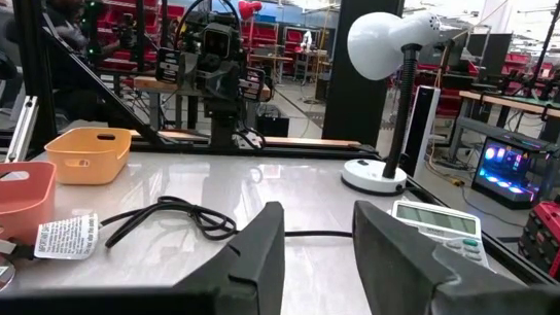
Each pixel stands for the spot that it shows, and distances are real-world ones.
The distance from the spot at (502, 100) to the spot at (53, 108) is 9.7 ft.
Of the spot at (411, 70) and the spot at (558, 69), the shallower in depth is the spot at (411, 70).
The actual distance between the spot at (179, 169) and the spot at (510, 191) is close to 8.4 ft.
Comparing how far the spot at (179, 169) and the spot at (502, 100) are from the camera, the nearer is the spot at (179, 169).
